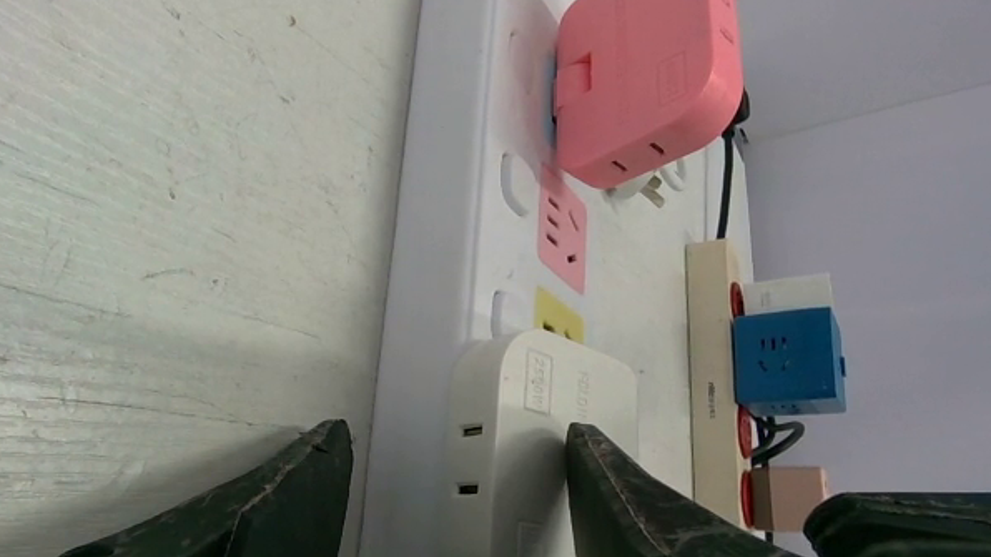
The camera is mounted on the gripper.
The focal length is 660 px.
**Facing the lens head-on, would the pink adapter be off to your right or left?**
left

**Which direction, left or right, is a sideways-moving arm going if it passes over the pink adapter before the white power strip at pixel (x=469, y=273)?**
left

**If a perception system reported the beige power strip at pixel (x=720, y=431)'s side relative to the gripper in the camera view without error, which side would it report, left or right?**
right

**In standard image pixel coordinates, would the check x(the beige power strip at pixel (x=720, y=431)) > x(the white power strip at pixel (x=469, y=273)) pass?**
yes

